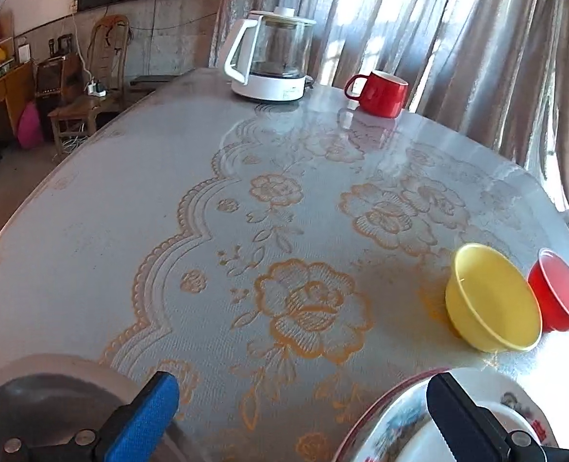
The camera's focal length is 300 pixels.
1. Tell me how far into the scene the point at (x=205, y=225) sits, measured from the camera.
25.8 cm.
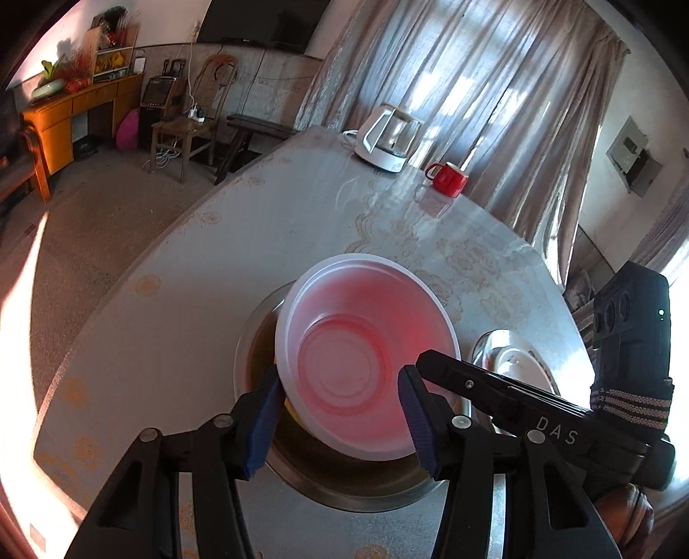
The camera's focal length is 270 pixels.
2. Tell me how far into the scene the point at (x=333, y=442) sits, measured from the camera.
10.2 cm.
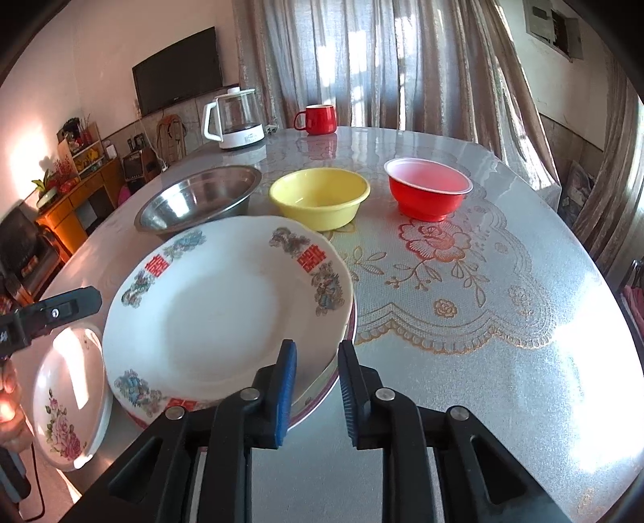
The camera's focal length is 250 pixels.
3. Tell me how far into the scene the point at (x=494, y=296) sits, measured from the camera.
19.3 cm.
